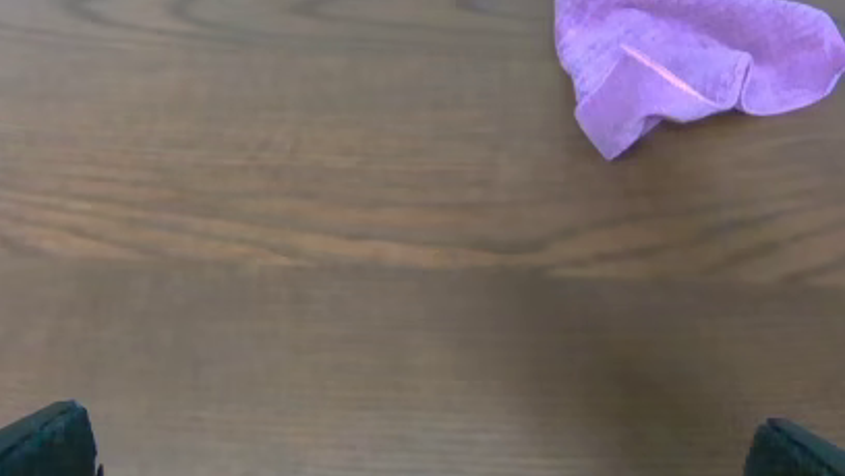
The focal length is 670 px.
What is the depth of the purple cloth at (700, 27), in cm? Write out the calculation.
Actual size: about 16.7 cm
Endpoints: (563, 64), (795, 3)
Apparent size = sqrt((795 - 563)^2 + (64 - 3)^2) = 240 px
Depth = focal length * actual size / apparent size = 670 * 16.7 / 240 = 46.6 cm
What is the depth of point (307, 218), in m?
0.434
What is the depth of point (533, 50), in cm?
51.9
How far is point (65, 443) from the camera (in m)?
0.088
